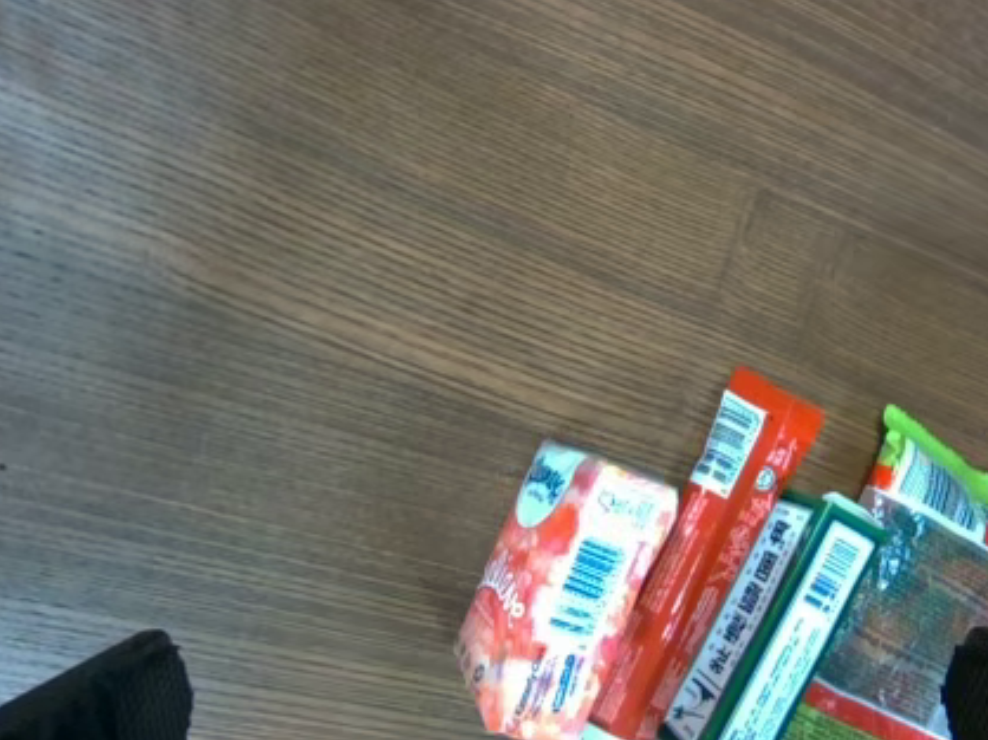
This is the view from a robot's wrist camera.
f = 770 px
- What lateral correction lines the TCP up with the red stick packet @ <767, 426> (centimetres)? Positive means left.
= -6.5
- Give me the depth of the red stick packet @ <767, 426>. Use centimetres.
= 25.3
